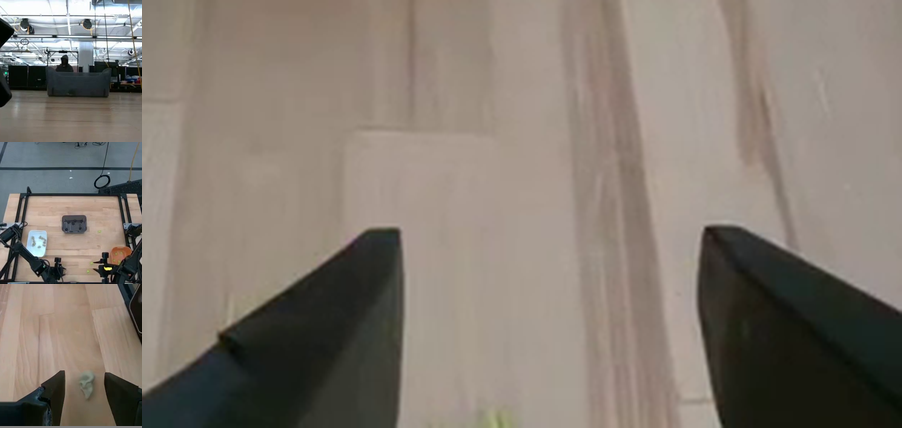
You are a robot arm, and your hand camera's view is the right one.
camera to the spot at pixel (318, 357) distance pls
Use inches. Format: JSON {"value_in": 2.9}
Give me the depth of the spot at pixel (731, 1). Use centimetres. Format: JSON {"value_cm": 34.1}
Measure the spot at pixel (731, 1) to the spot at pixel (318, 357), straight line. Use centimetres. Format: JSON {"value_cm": 29.7}
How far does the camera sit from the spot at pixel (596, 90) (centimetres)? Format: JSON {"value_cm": 31.6}
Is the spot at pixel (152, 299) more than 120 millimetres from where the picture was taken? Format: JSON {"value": true}
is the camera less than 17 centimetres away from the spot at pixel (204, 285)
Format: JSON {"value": false}
